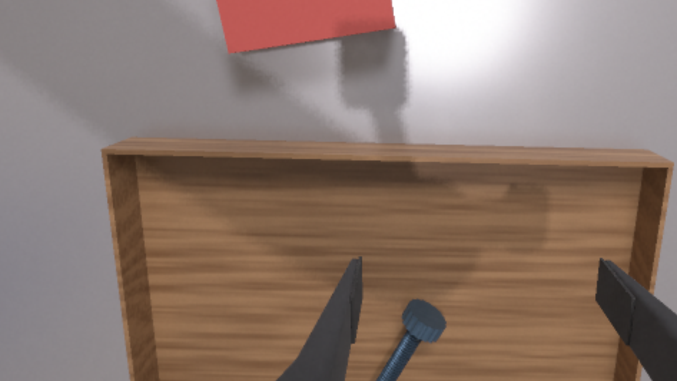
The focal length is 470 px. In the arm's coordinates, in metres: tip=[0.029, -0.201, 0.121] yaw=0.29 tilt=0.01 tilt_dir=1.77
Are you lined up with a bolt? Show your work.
Bolt: pixel (420, 327)
Going straight down, the gripper lands at: (450, 174)
Error right in the picture ≈ -0.016 m
Error up in the picture ≈ -0.079 m
Picture right, in the arm's axes = (cos(yaw), sin(yaw)) = (cos(0.29), sin(0.29)) = (0.958, 0.286)
Picture up, in the arm's axes = (-sin(yaw), cos(yaw)) = (-0.286, 0.958)
Move = error right × picture right + error up × picture up = -0.016 × (0.958, 0.286) + (-0.079) × (-0.286, 0.958) = (0.007, -0.080) m
New position = tip + move = (0.029, -0.201) + (0.007, -0.080) = (0.036, -0.281) m
Length of the move = √(0.007² + (-0.080)²) = 0.080 m
Lined up (within 0.02 m)? 0.080 ≥ 0.02, so no
